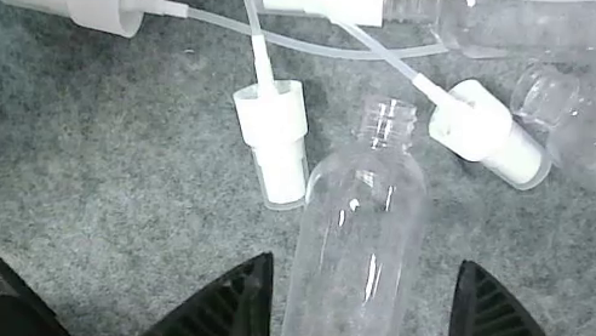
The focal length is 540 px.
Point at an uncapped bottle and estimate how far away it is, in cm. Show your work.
Location: (355, 246)
Endpoints: (296, 251), (416, 273)
Apparent size = sqrt((416 - 296)^2 + (273 - 251)^2) = 122 px
Real size ≈ 4.7 cm
Distance = focal length * real size / apparent size = 540 * 4.7 / 122 = 20.8 cm
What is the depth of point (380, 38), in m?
0.191
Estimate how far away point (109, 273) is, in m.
0.215
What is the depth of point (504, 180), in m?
0.205
